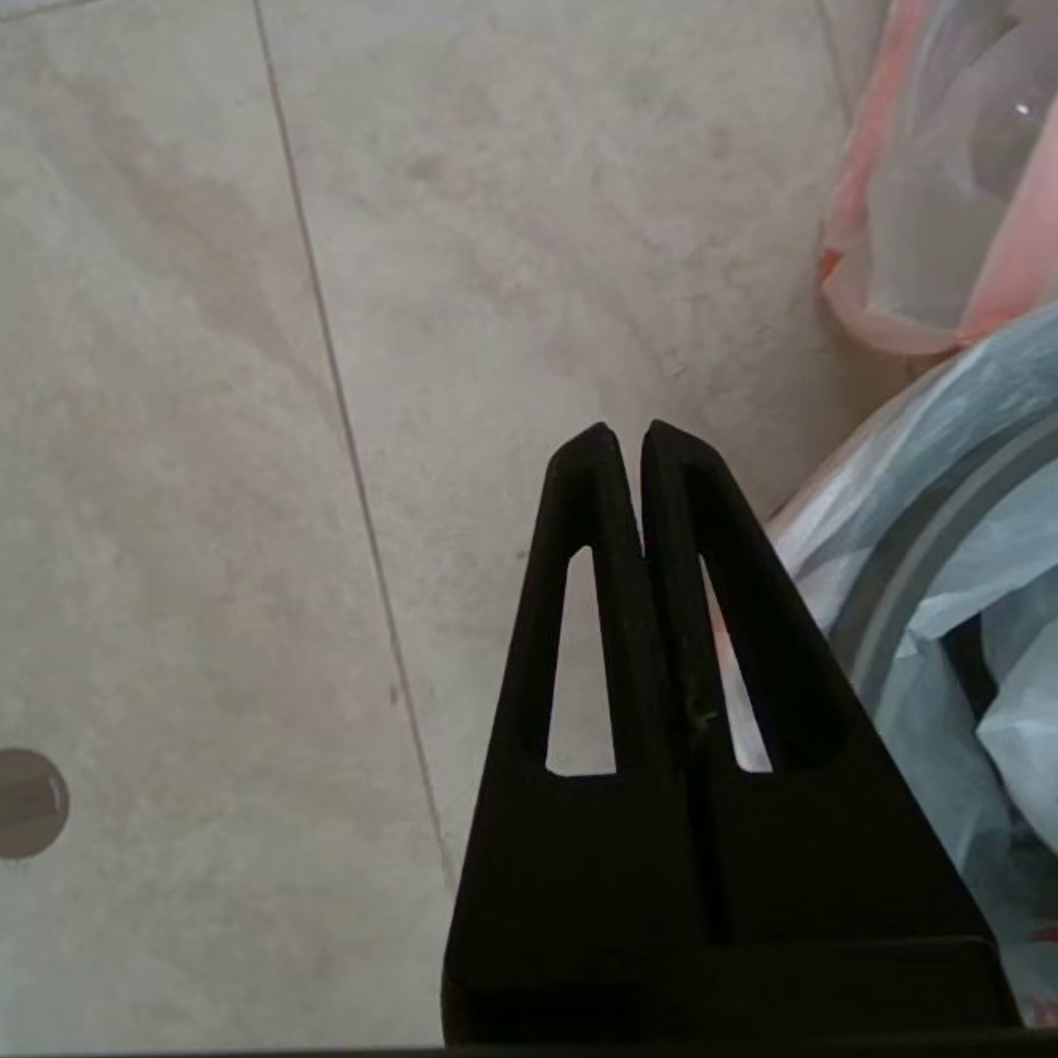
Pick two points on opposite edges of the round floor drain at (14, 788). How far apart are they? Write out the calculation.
Actual size ≈ 6.2 cm
Edges: (14, 748), (14, 860)
Size in pixels = 860 − 748 = 112 px
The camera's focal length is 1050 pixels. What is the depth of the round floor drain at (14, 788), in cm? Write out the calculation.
Depth = focal length × actual size / size in pixels = 1050 × 6.2 / 112 = 58.1 cm
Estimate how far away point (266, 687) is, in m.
0.58
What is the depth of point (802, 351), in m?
0.57
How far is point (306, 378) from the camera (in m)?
0.58
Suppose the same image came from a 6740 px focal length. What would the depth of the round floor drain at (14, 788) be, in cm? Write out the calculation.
Depth = focal length × actual size / size in pixels = 6740 × 6.2 / 112 = 373.1 cm
